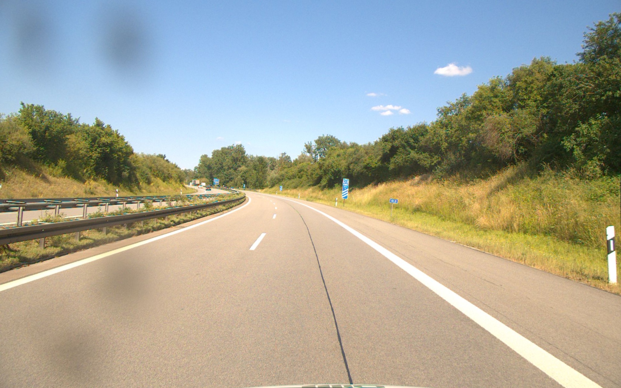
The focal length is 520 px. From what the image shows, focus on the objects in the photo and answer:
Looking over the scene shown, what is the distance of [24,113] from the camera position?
53.2 m

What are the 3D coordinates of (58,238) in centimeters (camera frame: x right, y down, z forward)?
(-671, 118, 1360)

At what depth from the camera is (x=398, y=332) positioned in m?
5.88

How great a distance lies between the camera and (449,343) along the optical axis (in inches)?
212

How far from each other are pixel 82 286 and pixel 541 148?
24.2 meters

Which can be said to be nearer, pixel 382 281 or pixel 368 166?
pixel 382 281

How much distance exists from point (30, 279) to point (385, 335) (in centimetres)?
706

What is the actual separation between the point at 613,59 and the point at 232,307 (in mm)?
20438

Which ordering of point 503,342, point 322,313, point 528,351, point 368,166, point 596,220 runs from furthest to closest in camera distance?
point 368,166
point 596,220
point 322,313
point 503,342
point 528,351

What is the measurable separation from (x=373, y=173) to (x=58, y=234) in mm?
62637

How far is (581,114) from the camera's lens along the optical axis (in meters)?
27.6

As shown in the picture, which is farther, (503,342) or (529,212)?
(529,212)

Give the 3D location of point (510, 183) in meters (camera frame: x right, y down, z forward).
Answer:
(9.92, -0.33, 26.56)

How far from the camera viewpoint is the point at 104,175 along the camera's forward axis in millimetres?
69273

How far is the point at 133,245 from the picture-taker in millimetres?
15483

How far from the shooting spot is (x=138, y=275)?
32.4ft

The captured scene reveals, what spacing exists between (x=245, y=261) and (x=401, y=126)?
174 ft

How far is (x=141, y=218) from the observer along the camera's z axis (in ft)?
62.4

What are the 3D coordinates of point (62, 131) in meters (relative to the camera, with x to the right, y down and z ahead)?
(-26.69, -5.97, 55.12)

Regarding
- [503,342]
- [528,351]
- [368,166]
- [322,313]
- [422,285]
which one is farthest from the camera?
[368,166]

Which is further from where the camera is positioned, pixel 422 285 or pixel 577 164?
pixel 577 164

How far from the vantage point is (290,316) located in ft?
21.8

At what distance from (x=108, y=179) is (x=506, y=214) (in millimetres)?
61076
